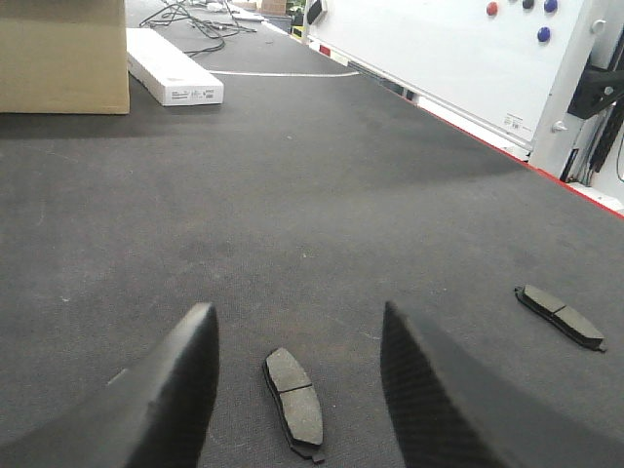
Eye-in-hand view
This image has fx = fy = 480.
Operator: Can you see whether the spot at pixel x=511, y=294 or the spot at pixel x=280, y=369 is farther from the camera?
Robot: The spot at pixel x=511, y=294
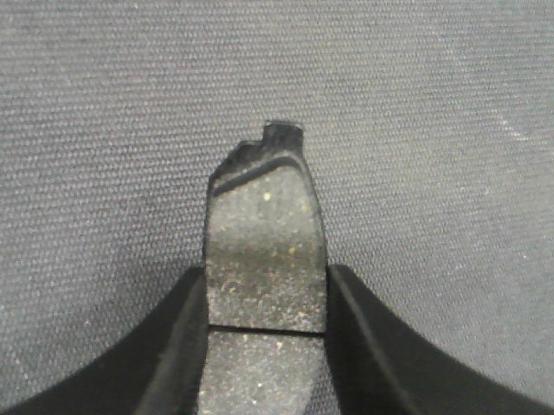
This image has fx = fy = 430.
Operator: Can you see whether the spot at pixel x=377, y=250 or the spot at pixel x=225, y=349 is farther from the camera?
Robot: The spot at pixel x=377, y=250
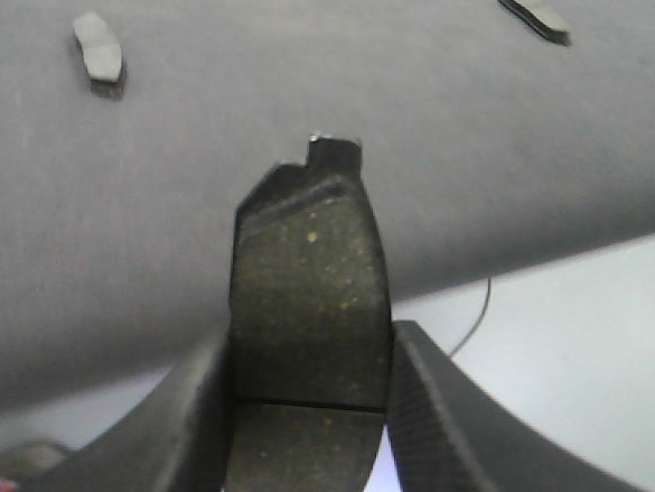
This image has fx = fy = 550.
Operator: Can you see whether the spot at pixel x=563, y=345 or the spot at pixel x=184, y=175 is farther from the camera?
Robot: The spot at pixel x=563, y=345
